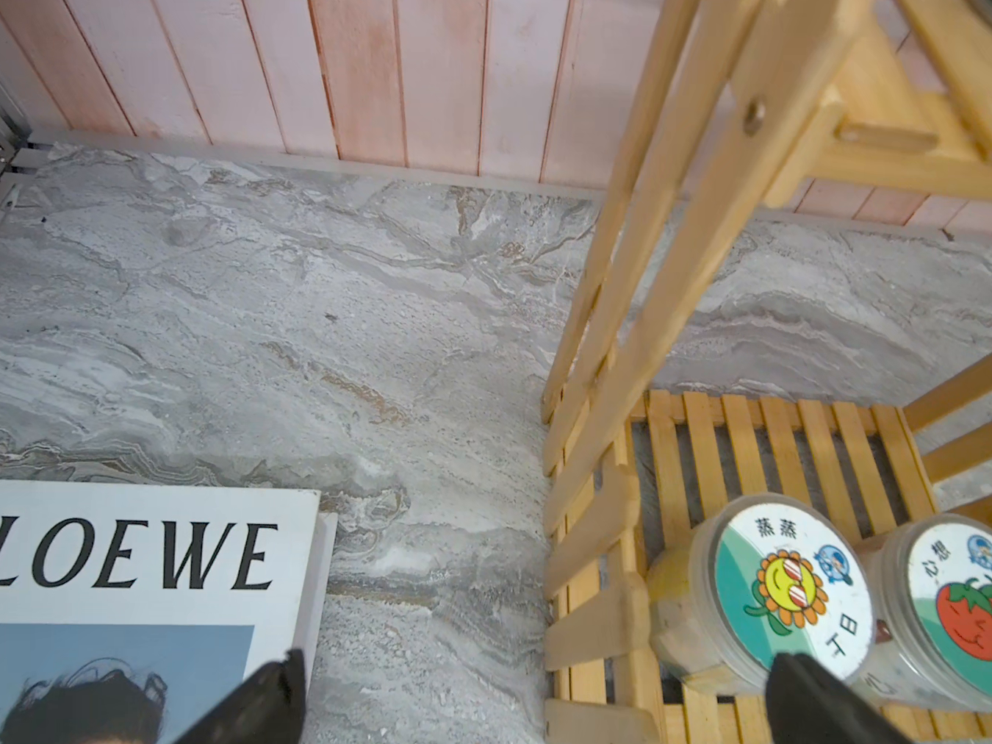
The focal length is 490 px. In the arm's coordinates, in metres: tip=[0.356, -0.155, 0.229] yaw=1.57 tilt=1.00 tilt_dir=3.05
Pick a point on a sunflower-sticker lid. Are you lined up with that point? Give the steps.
Sunflower-sticker lid: at (791, 584)
Spot straight below the gripper: (482, 691)
Gap right in the picture ~ 0.132 m
Gap up in the picture ~ 0.037 m
Picture right, in the arm's axes = (cos(yaw), sin(yaw)) = (cos(1.57), sin(1.57)) = (0.001, 1.000)
Picture up, in the arm's axes = (-sin(yaw), cos(yaw)) = (-1.000, 0.001)
Move = gap right * picture right + gap up * picture up = 0.132 * (0.001, 1.000) + 0.037 * (-1.000, 0.001) = (-0.037, 0.132) m
Goal = tip + move = (0.356, -0.155) + (-0.037, 0.132) = (0.319, -0.023) m
Length of the move = sqrt((-0.037)**2 + 0.132**2) = 0.137 m
Lined up (within 0.02 m)? 0.137 >= 0.02, so no
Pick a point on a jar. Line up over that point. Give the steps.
Jar: at (971, 636)
Spot straight below the gripper: (482, 691)
Gap right in the picture ~ 0.213 m
Gap up in the picture ~ 0.017 m
Picture right, in the arm's axes = (cos(yaw), sin(yaw)) = (cos(1.57), sin(1.57)) = (0.001, 1.000)
Picture up, in the arm's axes = (-sin(yaw), cos(yaw)) = (-1.000, 0.001)
Move = gap right * picture right + gap up * picture up = 0.213 * (0.001, 1.000) + 0.017 * (-1.000, 0.001) = (-0.017, 0.213) m
Goal = tip + move = (0.356, -0.155) + (-0.017, 0.213) = (0.339, 0.058) m
Length of the move = sqrt((-0.017)**2 + 0.213**2) = 0.214 m
Lined up to begin with (within 0.02 m)? 0.214 >= 0.02, so no
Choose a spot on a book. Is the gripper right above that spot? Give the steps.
Book: at (114, 599)
Spot straight below the gripper: (482, 691)
Gap right in the picture ~ -0.184 m
Gap up in the picture ~ 0.036 m
Picture right, in the arm's axes = (cos(yaw), sin(yaw)) = (cos(1.57), sin(1.57)) = (0.001, 1.000)
Picture up, in the arm's axes = (-sin(yaw), cos(yaw)) = (-1.000, 0.001)
Move = gap right * picture right + gap up * picture up = -0.184 * (0.001, 1.000) + 0.036 * (-1.000, 0.001) = (-0.036, -0.184) m
Goal = tip + move = (0.356, -0.155) + (-0.036, -0.184) = (0.320, -0.339) m
Length of the move = sqrt((-0.036)**2 + (-0.184)**2) = 0.187 m
Lined up (within 0.02 m)? 0.187 >= 0.02, so no
